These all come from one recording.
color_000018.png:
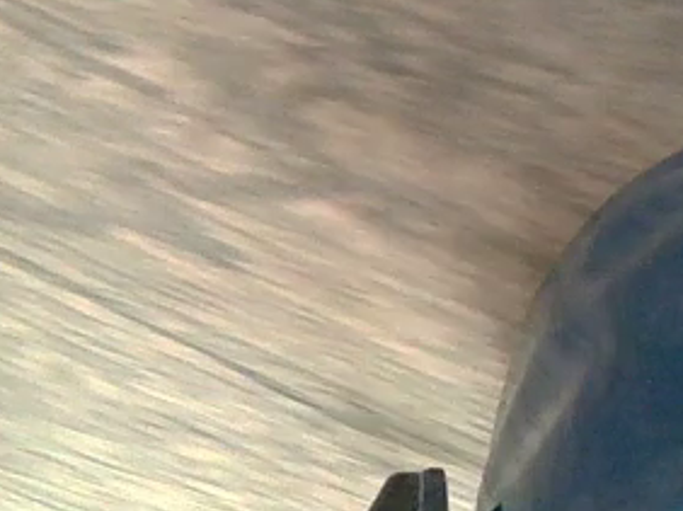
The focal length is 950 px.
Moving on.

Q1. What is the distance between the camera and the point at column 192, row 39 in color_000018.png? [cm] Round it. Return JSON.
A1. {"estimate_cm": 14}

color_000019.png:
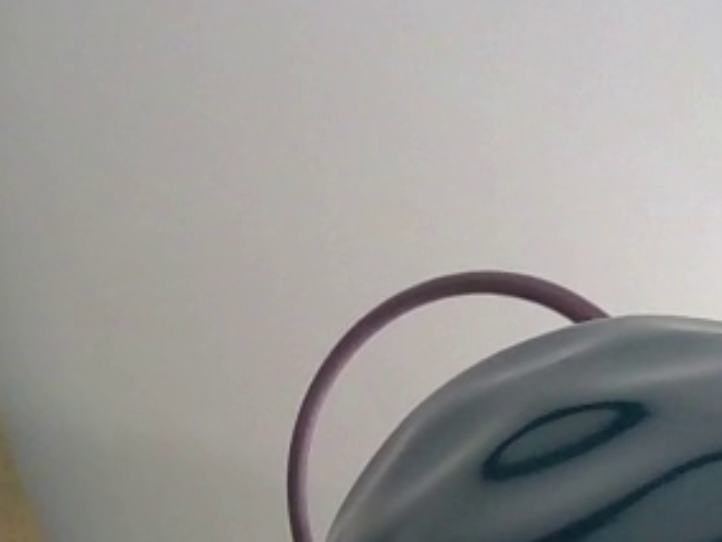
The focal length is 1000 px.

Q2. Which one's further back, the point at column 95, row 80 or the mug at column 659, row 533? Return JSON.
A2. {"estimate": "point at column 95, row 80"}

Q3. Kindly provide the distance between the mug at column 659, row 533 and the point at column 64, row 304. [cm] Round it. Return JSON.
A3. {"estimate_cm": 68}

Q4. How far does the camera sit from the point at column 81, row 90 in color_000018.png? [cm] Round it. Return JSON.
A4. {"estimate_cm": 14}

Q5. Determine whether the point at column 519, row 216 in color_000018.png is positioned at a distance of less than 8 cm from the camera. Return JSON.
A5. {"estimate": false}

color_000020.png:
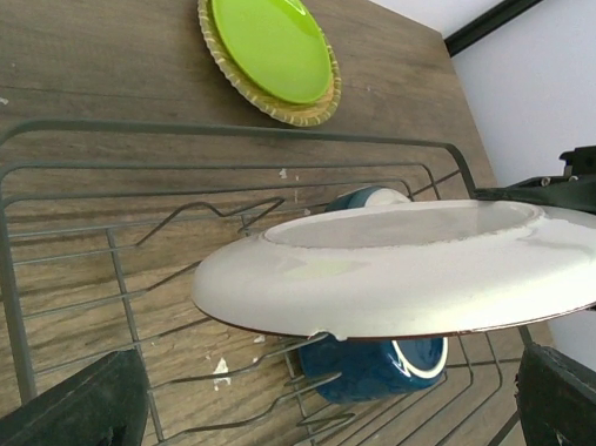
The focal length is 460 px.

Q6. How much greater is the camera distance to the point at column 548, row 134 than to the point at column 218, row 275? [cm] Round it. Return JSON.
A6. {"estimate_cm": 59}

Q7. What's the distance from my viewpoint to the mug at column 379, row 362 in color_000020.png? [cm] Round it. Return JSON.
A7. {"estimate_cm": 32}

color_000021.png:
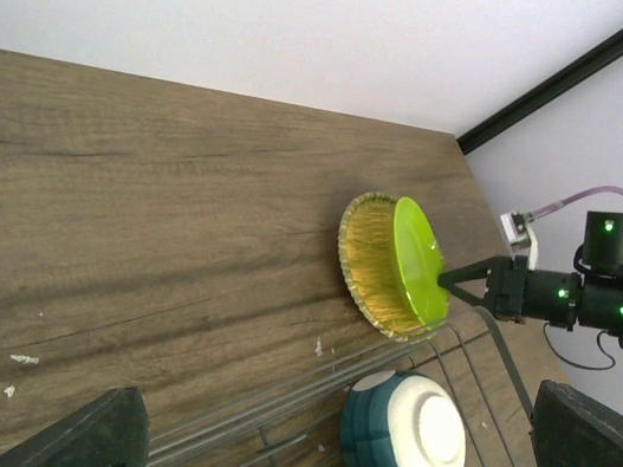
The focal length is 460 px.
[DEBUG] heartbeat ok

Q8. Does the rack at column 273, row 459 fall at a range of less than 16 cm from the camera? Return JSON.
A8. {"estimate": false}

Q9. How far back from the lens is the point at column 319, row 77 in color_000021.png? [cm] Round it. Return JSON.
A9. {"estimate_cm": 54}

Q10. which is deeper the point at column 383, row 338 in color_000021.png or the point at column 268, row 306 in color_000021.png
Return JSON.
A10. {"estimate": "point at column 383, row 338 in color_000021.png"}

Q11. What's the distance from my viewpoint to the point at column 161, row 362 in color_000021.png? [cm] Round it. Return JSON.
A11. {"estimate_cm": 33}

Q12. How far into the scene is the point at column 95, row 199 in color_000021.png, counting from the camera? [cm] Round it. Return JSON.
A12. {"estimate_cm": 36}

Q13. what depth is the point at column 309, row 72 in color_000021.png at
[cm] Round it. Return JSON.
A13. {"estimate_cm": 53}

